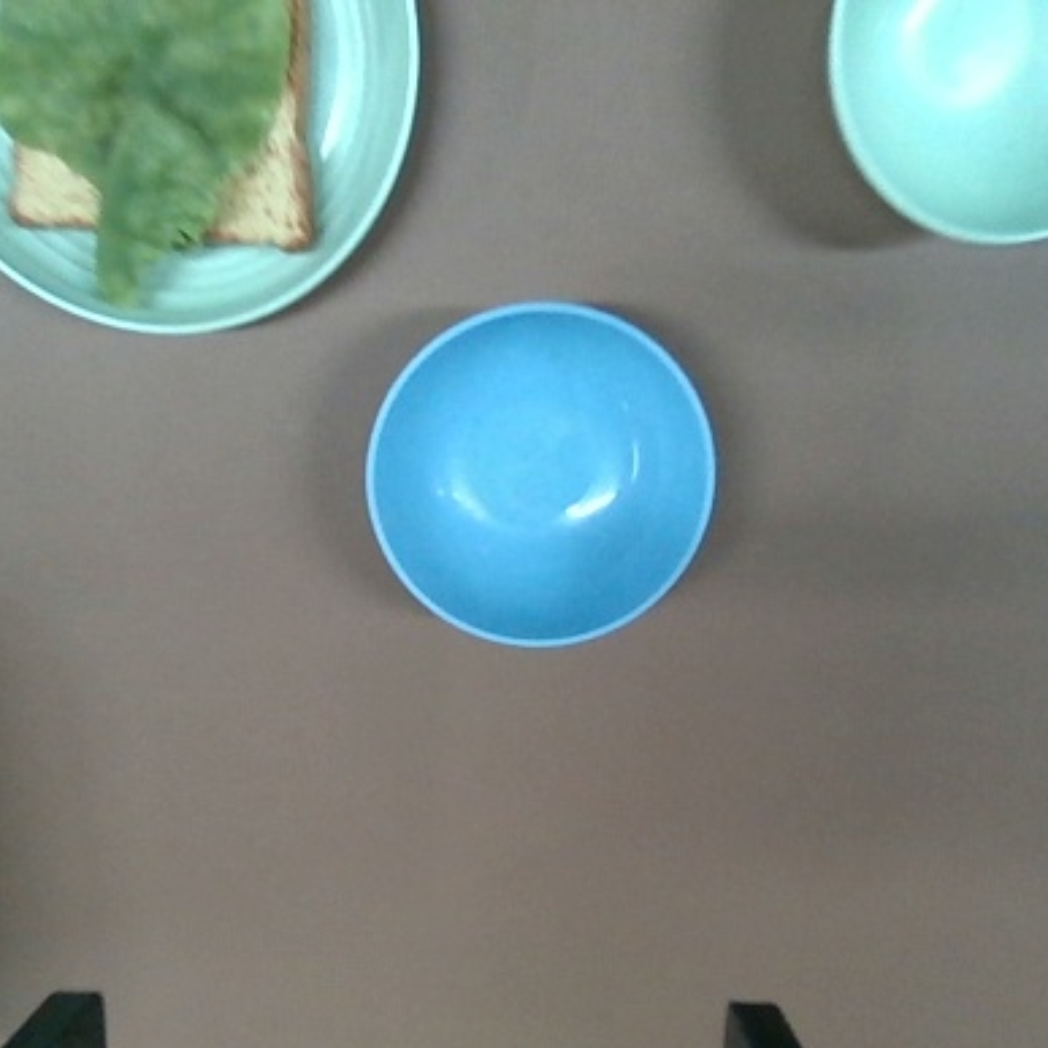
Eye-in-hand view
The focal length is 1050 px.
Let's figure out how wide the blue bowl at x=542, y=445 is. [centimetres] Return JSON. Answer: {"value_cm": 13.5}
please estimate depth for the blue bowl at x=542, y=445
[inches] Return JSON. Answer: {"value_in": 17.3}
